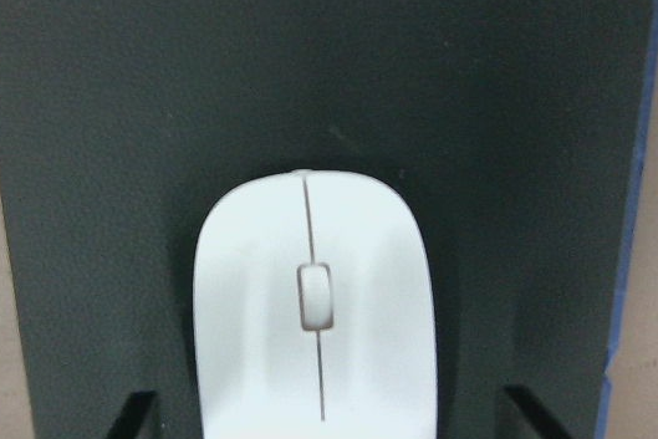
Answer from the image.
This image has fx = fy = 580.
What planar nudge makes the fingers point straight at the mouse in metres? Round it.
Answer: 0.00 m left, 0.03 m up.
How far does the mouse lie from the point of view of this shot in metres? Round it.
Answer: 0.13 m.
